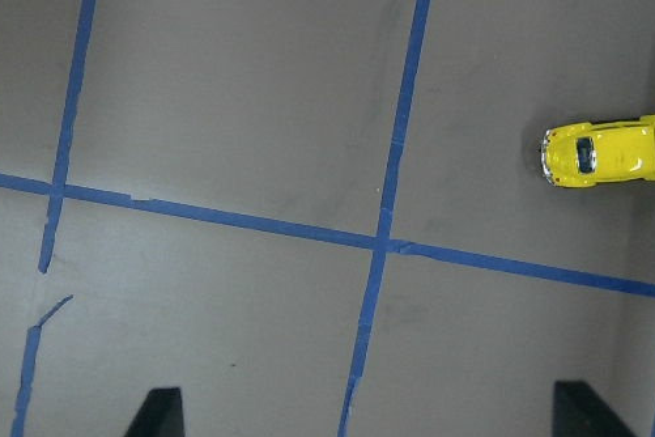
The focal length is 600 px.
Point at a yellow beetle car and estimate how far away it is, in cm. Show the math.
Pixel: (649, 148)
Endpoints: (613, 122), (619, 181)
Apparent size = sqrt((619 - 613)^2 + (181 - 122)^2) = 59 px
Actual size: about 4.2 cm
Depth = focal length * actual size / apparent size = 600 * 4.2 / 59 = 42.7 cm
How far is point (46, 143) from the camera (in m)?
0.454
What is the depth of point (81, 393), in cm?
46.3
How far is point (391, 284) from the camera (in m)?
0.461
